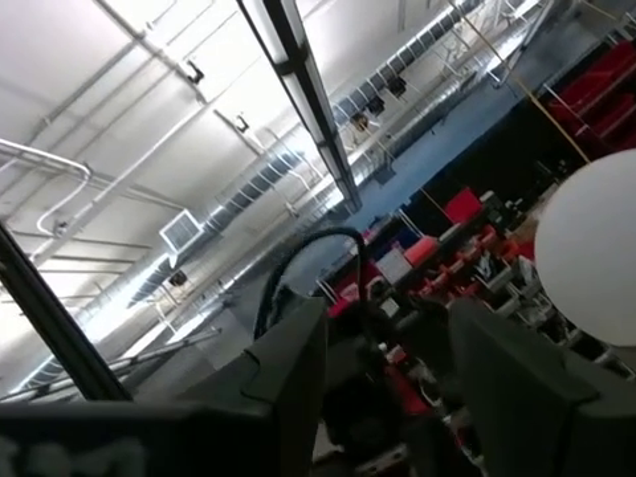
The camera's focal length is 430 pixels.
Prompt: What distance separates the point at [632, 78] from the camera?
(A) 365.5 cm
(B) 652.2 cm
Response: A

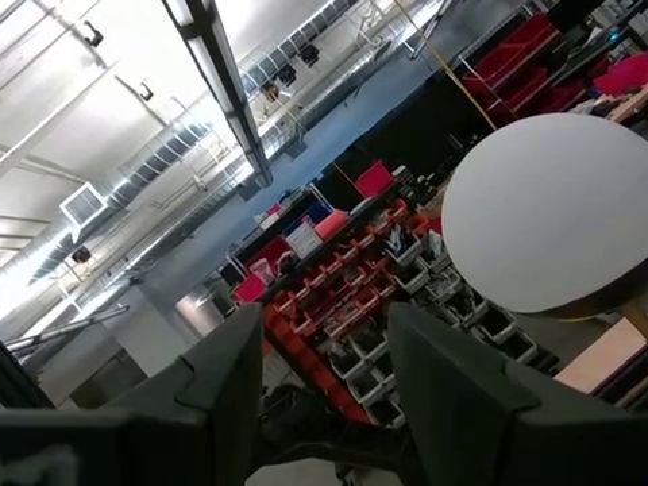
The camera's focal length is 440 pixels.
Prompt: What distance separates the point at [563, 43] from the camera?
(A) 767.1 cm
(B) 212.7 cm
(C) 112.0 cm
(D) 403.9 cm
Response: D

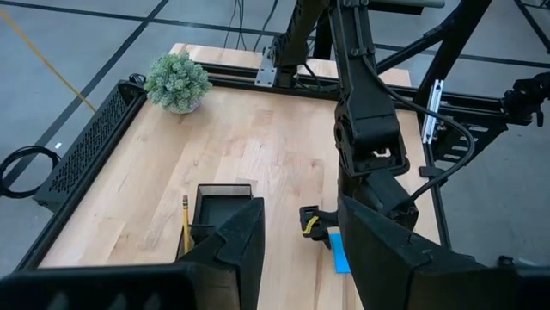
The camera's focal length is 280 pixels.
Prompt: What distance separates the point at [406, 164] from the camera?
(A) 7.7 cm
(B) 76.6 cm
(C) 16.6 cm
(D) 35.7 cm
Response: D

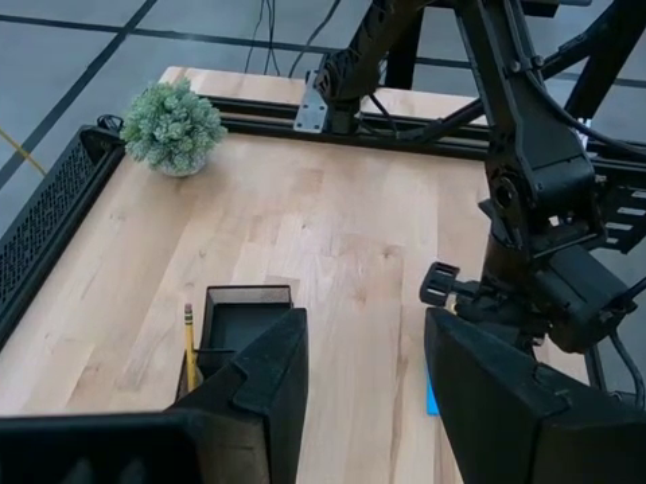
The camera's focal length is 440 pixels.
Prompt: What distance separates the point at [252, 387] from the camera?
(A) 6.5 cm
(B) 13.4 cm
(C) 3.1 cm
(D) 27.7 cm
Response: A

